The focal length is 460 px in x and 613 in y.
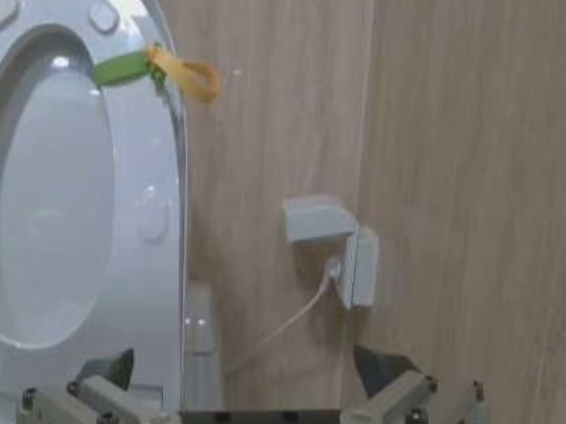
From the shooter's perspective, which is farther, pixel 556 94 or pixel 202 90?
pixel 202 90

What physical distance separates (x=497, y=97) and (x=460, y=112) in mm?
79

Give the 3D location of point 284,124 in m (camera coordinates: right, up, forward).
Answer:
(0.001, 0.125, 0.877)

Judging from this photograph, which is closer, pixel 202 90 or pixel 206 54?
pixel 202 90

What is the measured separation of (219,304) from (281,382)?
0.173 m

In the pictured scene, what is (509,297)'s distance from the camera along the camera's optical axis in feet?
1.556

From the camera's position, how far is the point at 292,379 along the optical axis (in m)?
0.920

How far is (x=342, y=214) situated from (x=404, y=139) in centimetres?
13.5

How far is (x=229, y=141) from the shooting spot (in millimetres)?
870

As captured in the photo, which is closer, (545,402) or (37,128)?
(545,402)

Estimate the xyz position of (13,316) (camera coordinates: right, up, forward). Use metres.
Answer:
(-0.351, -0.102, 0.554)

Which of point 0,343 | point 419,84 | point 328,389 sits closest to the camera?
point 0,343

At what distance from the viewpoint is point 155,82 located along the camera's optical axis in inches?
21.76

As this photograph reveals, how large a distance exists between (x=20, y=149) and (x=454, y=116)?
569mm

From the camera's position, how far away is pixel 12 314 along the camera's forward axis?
554 millimetres

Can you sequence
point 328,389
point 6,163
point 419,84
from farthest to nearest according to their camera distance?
point 328,389 → point 419,84 → point 6,163

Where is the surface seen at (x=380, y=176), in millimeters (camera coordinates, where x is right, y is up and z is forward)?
(177, 49, 868)

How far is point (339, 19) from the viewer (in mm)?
874

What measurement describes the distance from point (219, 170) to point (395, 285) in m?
0.355

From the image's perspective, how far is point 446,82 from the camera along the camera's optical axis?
64.1 cm

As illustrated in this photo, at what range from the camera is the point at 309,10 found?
869 mm

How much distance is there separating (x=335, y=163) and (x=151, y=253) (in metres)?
0.469

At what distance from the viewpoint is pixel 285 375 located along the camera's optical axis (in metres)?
0.919
